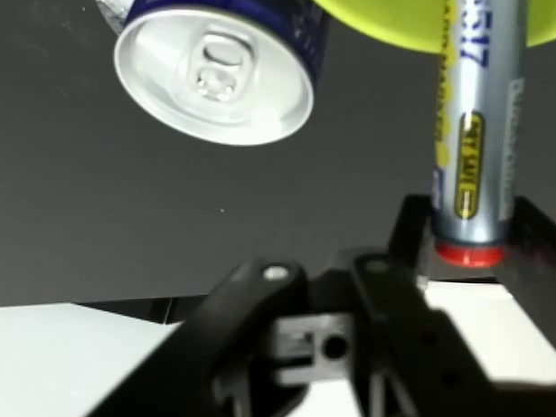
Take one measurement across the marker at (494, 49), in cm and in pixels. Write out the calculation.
True size ~ 1.7 cm
Endpoints: (442, 45), (525, 52)
Size in the image = sqrt((525 - 442)**2 + (52 - 45)**2) = 83 px
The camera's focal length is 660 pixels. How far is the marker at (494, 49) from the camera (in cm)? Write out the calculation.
Distance from the camera = focal length * true size / size in the image = 660 * 1.7 / 83 = 13.5 cm
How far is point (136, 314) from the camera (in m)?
1.084
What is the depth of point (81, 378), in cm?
106.0
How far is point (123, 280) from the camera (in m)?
0.587
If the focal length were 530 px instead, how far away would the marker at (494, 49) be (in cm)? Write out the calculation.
Distance from the camera = focal length * true size / size in the image = 530 * 1.7 / 83 = 10.9 cm
